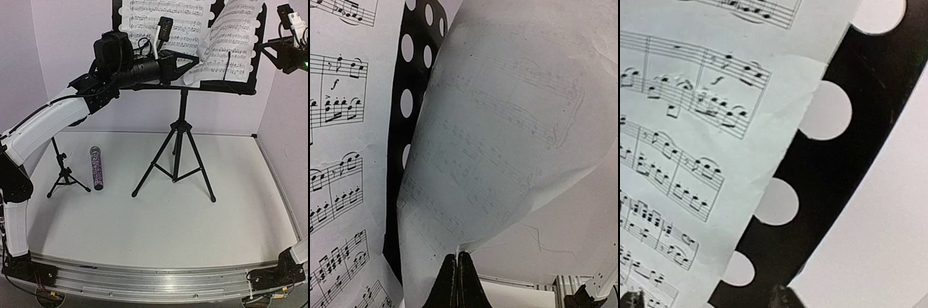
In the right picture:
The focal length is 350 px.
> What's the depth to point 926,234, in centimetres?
Approx. 55.9 centimetres.
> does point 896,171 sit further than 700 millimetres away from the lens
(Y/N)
N.
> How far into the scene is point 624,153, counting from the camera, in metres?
Approx. 0.155 metres.
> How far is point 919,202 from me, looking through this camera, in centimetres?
Approx. 54.4 centimetres.
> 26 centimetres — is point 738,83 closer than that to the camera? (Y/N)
Y.
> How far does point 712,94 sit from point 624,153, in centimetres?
Approx. 5.6 centimetres.
